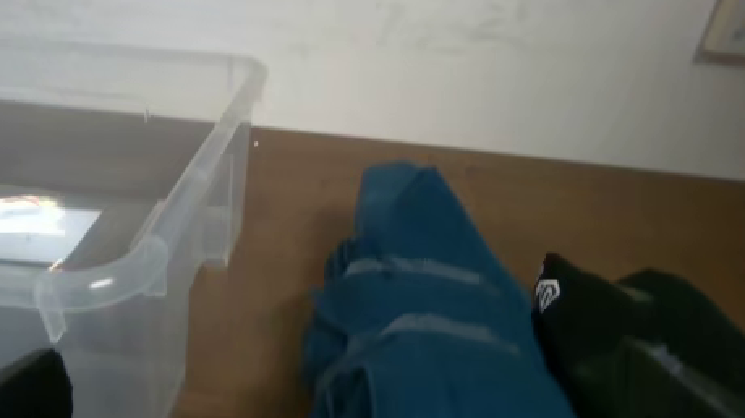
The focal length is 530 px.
1. need to line the fingers up with the container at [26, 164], which way, left or right?
Left
2. if the hand moves 45 cm straight ahead, does it still fall short of the container
Nope
3. Which way should you move, and how far in each direction, so you point directly at the teal garment at [441, 404]?
4.6 cm to the right, then 8.8 cm down
4. Determine how far the end effector tips are from the larger black garment at [591, 313].
About 26.4 cm
5. how far ahead along the gripper direction is the teal garment at [441, 404]
About 7.6 cm
